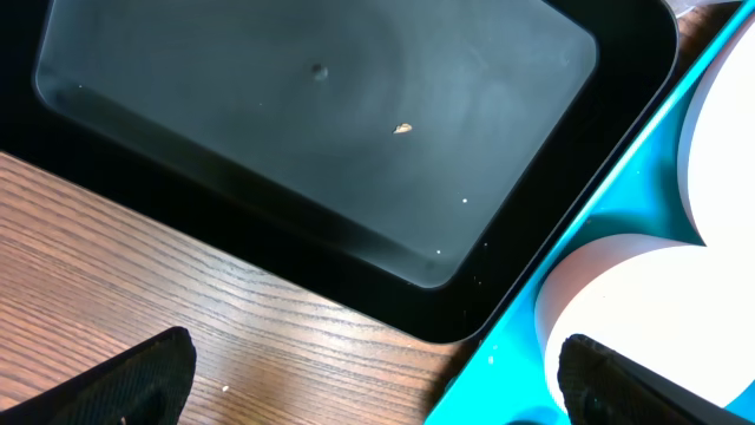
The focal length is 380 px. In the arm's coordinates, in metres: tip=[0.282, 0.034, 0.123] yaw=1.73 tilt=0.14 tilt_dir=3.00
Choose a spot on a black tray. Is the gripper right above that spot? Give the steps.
Black tray: at (174, 178)
Spot straight below the gripper: (367, 202)
Error right in the picture ≈ -0.105 m
Error up in the picture ≈ 0.014 m
Picture right, in the arm's axes = (cos(yaw), sin(yaw)) = (cos(1.73), sin(1.73)) = (-0.159, 0.987)
Picture up, in the arm's axes = (-sin(yaw), cos(yaw)) = (-0.987, -0.159)
Move = error right × picture right + error up × picture up = -0.105 × (-0.159, 0.987) + 0.014 × (-0.987, -0.159) = (0.003, -0.106) m
Target = tip + move = (0.282, 0.034) + (0.003, -0.106) = (0.285, -0.072) m
Length of the move = √(0.003² + (-0.106)²) = 0.106 m
Lined up (within 0.02 m)? 0.106 ≥ 0.02, so no
